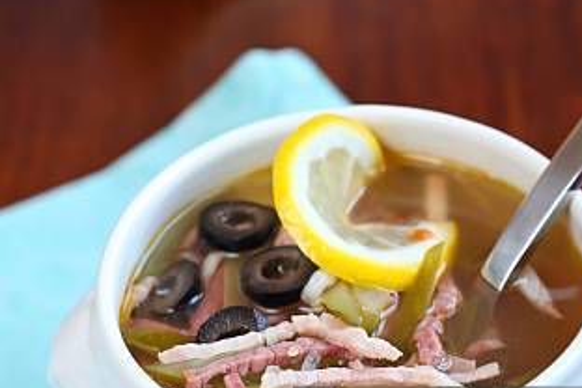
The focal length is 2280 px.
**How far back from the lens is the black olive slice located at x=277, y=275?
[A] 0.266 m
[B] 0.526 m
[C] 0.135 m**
B

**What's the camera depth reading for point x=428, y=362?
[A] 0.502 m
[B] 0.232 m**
A

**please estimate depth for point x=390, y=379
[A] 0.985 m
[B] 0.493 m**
B

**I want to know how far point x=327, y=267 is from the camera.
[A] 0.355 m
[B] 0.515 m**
B

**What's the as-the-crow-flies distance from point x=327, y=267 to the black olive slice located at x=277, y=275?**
0.016 m

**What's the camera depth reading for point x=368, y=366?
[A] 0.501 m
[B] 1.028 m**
A

